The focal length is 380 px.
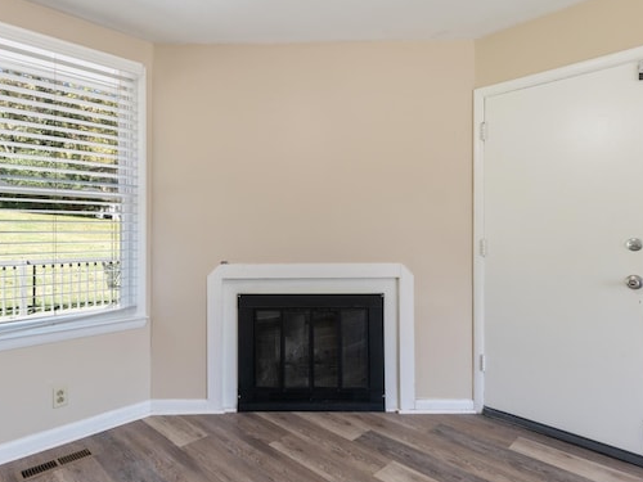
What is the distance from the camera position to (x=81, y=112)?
2142 millimetres

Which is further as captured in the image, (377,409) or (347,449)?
(377,409)

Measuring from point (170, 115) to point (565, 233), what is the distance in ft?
8.03

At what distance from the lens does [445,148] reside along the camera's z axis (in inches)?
96.1

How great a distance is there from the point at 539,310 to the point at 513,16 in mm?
1675

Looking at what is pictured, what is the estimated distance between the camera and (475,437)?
85.2 inches

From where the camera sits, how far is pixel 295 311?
2480 mm

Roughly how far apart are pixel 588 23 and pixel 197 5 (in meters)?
2.07

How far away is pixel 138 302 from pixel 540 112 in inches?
105

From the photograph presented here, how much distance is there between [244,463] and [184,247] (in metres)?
1.30

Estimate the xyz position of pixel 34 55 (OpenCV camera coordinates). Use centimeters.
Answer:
(-154, -99, 198)

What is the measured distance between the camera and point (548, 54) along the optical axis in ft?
7.12

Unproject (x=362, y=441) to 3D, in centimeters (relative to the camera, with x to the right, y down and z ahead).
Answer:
(22, 111, 211)

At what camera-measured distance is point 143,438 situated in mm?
2121

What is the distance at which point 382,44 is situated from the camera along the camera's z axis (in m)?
2.44

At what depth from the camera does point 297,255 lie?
8.06 ft

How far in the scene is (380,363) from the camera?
2.45 m

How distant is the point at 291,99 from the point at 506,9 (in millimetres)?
1301

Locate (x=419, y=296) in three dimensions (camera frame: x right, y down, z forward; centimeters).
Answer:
(63, 36, 247)

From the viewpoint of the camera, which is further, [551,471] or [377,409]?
[377,409]

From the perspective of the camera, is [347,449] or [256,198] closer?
[347,449]
